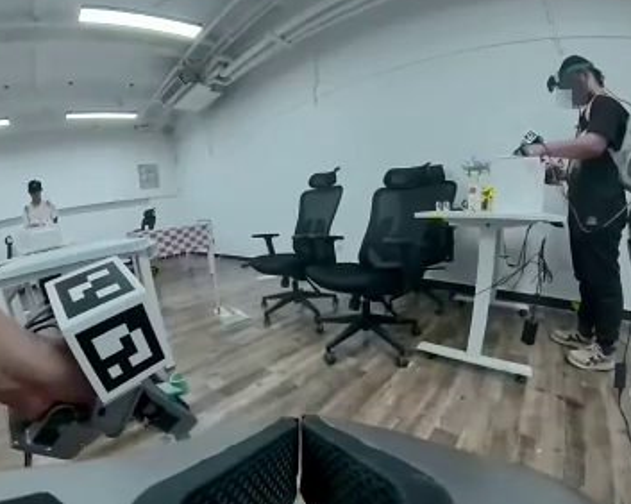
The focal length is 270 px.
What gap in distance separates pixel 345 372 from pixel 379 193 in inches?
46.84

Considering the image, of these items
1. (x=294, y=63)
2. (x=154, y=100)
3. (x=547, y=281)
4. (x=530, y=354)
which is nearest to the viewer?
(x=530, y=354)

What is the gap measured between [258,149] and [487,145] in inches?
109.77

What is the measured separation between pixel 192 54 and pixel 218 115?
3.597 feet

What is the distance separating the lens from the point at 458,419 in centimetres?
86.7

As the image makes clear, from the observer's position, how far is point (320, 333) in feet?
5.56

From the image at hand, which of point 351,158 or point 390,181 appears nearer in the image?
point 390,181

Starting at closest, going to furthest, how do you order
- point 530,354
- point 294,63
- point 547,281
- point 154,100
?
point 530,354, point 547,281, point 294,63, point 154,100

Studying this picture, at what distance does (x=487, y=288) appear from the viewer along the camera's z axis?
42.47 inches

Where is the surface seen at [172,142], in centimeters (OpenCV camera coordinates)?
(-291.6, -234.0, 507.8)

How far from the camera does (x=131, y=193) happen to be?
4.63 meters

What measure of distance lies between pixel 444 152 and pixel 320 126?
1.39 meters

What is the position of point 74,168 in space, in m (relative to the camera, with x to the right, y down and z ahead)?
(-4.327, -1.643, 3.857)

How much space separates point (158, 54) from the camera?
123.06 inches

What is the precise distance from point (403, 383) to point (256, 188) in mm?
3281

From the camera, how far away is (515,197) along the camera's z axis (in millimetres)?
997

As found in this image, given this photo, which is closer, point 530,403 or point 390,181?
point 530,403

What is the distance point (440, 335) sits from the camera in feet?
5.06

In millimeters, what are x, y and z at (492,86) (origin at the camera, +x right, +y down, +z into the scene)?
(1380, -1328, 1787)

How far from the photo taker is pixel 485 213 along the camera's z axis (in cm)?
97.8

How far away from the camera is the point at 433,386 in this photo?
1082 mm

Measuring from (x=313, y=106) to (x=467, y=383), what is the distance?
3009 millimetres
